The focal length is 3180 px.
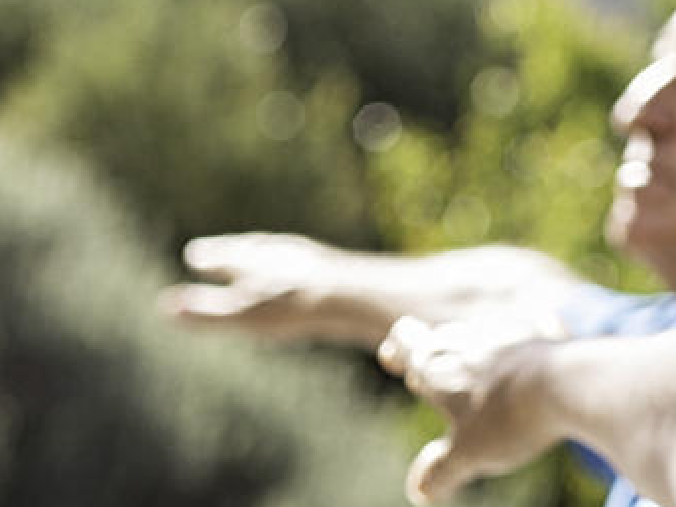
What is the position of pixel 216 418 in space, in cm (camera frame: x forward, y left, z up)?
(1039, 40, -54)

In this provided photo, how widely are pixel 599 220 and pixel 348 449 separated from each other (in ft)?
5.38

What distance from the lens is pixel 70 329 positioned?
10150 millimetres

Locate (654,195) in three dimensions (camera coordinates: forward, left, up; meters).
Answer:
(3.57, -0.36, 0.07)

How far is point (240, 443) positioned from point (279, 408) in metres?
0.19

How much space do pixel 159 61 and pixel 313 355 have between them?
22.7 feet

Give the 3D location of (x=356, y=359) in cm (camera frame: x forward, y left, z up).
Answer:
(1342, -8, -45)

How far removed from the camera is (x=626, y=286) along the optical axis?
999 cm

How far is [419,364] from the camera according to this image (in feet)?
8.95

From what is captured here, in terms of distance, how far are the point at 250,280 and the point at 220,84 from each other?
591 inches

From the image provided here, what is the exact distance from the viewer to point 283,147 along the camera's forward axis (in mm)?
18283

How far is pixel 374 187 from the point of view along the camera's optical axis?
724 inches

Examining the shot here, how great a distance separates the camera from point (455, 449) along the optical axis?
8.51 feet

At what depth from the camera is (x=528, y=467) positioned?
37.4 ft

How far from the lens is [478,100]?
19169 mm

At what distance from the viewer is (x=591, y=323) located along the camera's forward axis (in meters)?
3.58
